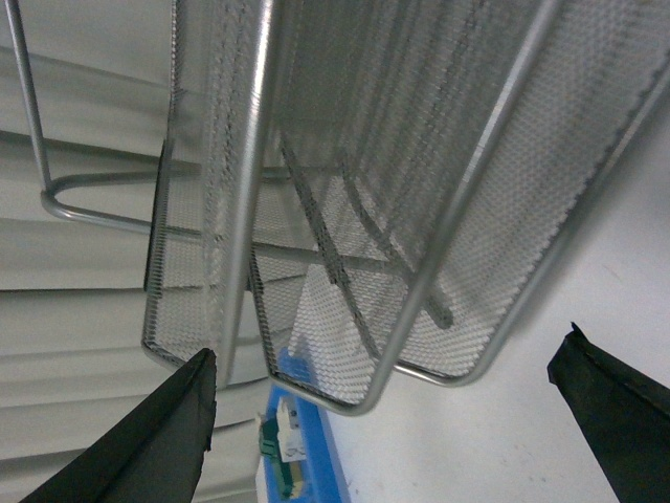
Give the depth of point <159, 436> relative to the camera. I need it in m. 0.073 m from the camera.
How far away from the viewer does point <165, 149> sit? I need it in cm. About 36.0 cm.
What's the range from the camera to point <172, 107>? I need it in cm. Around 40.0 cm.
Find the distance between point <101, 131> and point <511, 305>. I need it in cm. 39.2 cm or so.
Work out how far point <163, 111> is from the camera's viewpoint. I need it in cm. 40.4 cm or so.
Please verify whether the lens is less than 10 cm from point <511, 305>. No
